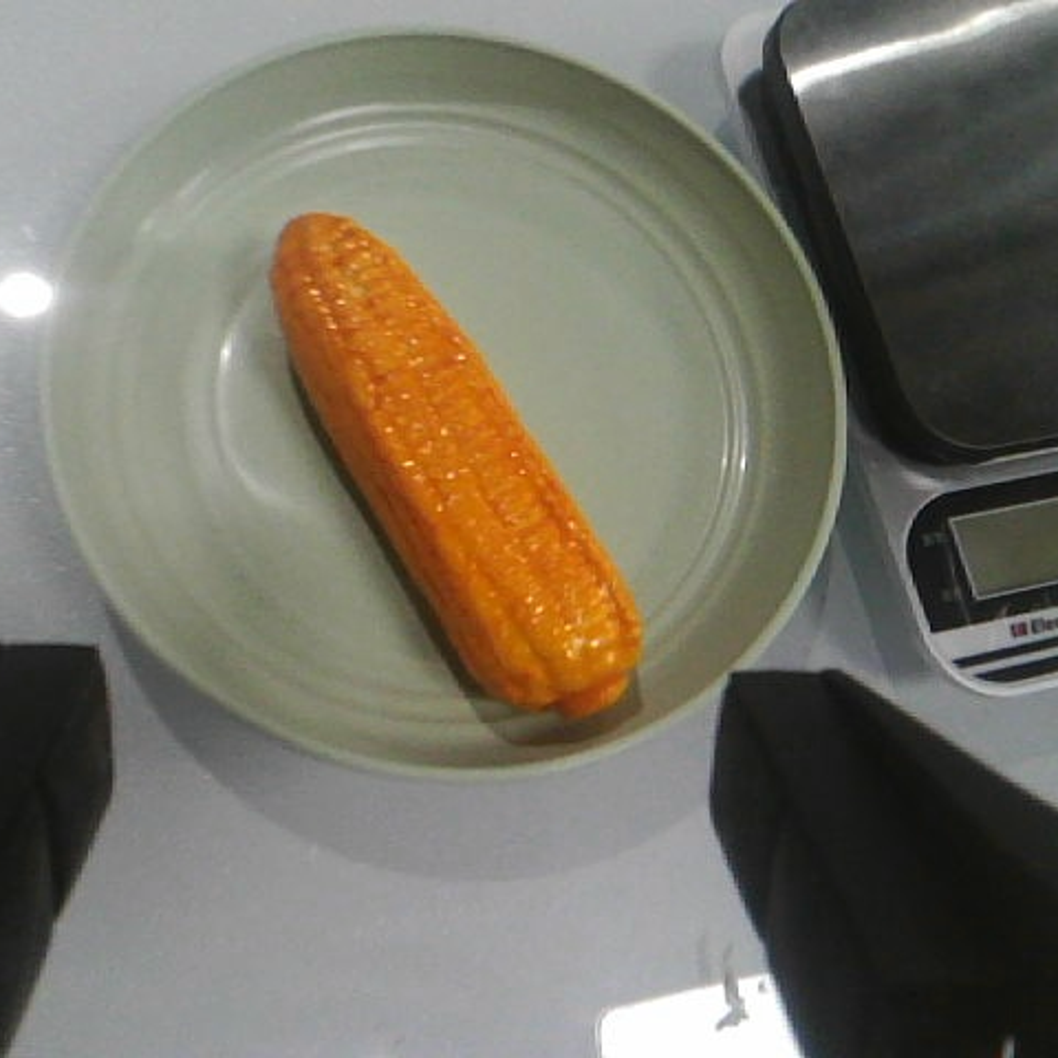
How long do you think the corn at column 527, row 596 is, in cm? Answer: 13.7 centimeters.
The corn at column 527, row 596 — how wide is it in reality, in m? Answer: 0.041 meters.
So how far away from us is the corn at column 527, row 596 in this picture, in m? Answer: 0.235 meters.
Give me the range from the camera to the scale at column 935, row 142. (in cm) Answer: 29.8 centimeters.
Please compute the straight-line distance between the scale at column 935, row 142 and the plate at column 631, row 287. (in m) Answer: 0.090 meters.
